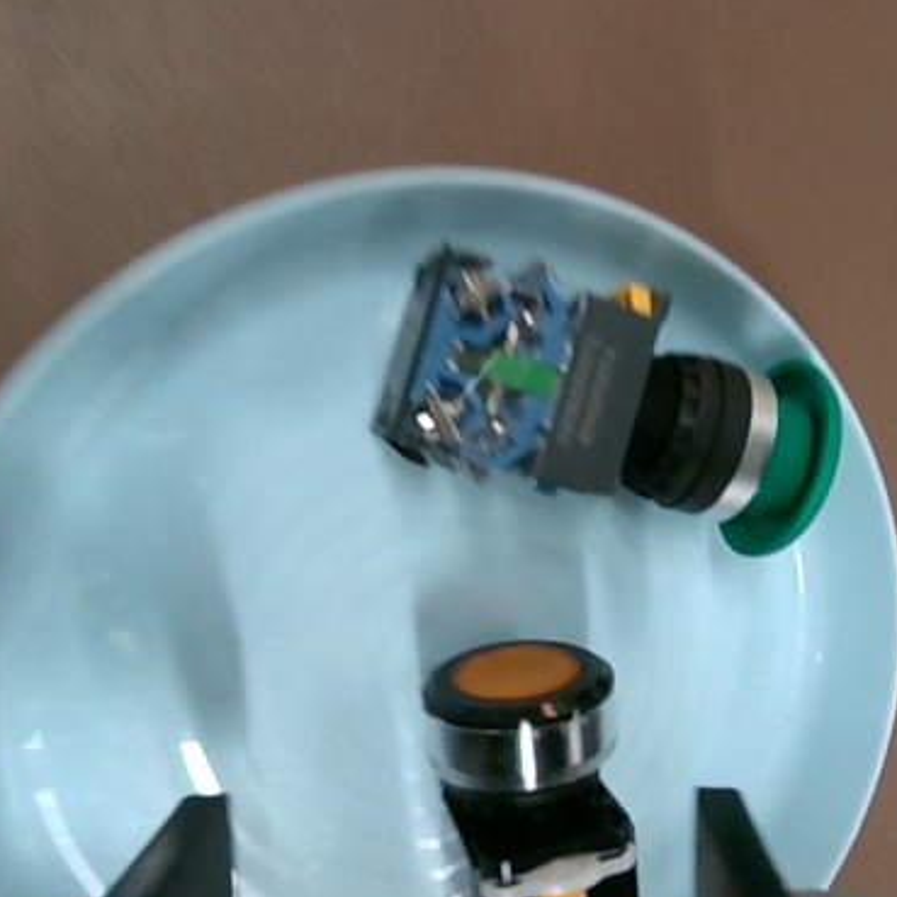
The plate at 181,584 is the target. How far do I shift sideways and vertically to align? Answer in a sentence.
The planar move that aligns the end effector with the plate at 181,584 is 5.1 cm to the left and 4.1 cm up.
